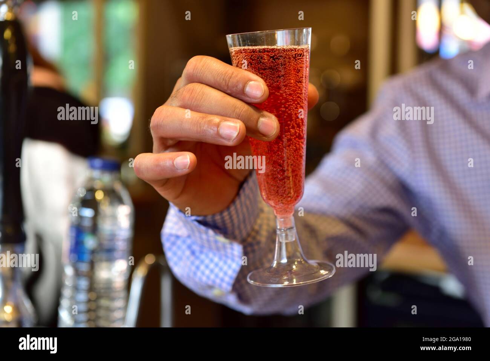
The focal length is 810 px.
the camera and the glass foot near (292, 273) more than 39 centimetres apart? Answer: yes
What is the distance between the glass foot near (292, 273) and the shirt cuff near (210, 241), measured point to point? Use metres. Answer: Roughly 0.129 metres.
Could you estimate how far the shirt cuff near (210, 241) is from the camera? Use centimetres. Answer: Somewhere near 63.5 centimetres.
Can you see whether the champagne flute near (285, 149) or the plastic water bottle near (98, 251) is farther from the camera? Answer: I think the plastic water bottle.
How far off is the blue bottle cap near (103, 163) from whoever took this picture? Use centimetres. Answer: Looks like 71.8 centimetres.
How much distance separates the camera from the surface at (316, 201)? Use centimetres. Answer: The depth is 89.1 centimetres.
